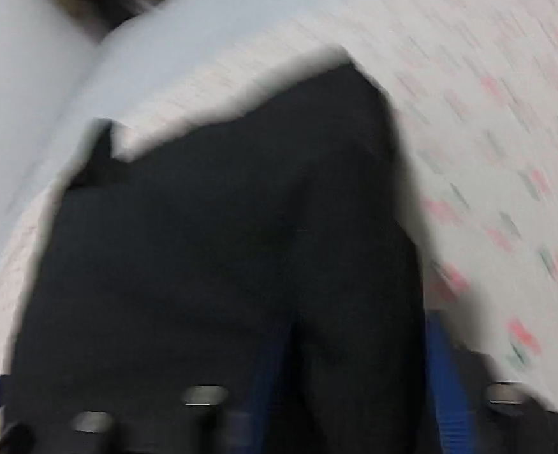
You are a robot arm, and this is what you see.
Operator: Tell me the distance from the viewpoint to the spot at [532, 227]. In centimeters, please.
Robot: 14.8 centimeters
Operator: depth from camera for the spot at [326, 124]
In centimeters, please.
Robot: 22.9 centimeters
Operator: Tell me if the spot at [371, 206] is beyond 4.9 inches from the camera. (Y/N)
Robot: Y
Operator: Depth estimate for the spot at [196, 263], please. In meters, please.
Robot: 0.220 meters
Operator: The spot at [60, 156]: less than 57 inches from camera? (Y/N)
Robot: Y
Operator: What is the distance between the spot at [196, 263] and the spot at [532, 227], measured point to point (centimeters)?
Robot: 17.5 centimeters
